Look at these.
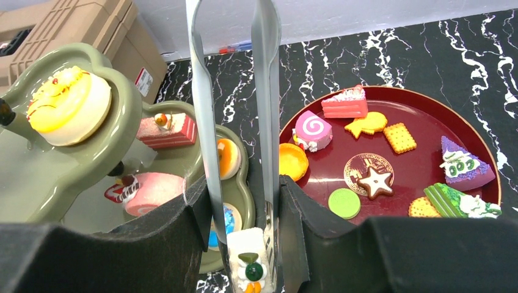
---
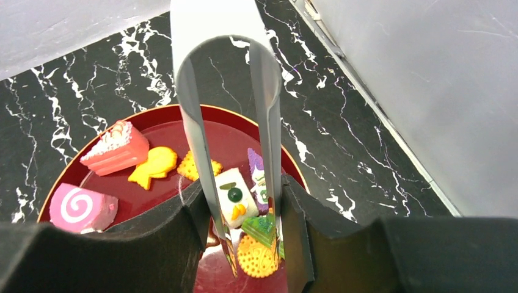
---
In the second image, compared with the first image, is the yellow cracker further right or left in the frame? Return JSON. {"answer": "left"}
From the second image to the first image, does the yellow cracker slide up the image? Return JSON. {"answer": "yes"}
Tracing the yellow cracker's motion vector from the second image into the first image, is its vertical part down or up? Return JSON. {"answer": "up"}
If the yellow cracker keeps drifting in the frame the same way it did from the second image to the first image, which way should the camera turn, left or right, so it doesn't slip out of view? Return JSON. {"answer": "right"}
